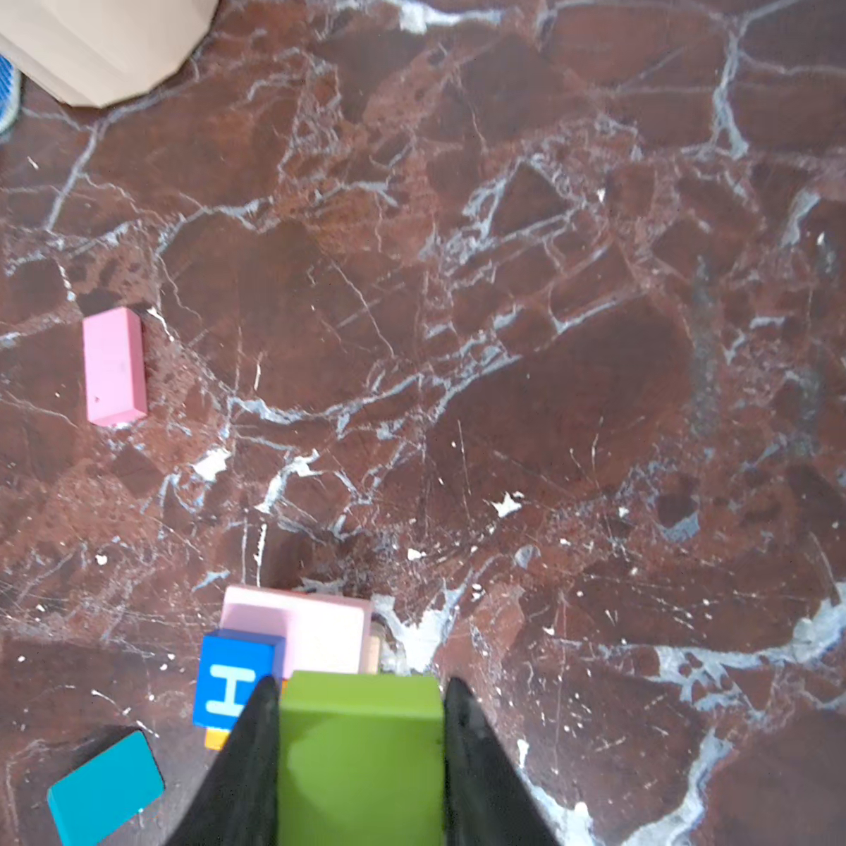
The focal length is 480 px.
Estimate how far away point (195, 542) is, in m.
0.257
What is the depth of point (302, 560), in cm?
24.5
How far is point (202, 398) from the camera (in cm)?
27.5
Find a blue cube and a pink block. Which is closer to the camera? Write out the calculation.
Blue cube: pixel (238, 656), depth ≈ 18.0 cm
Pink block: pixel (111, 330), depth ≈ 27.9 cm
Comparison: 18.0 < 27.9
Answer: blue cube
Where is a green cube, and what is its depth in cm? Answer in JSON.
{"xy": [360, 727], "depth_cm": 8.0}
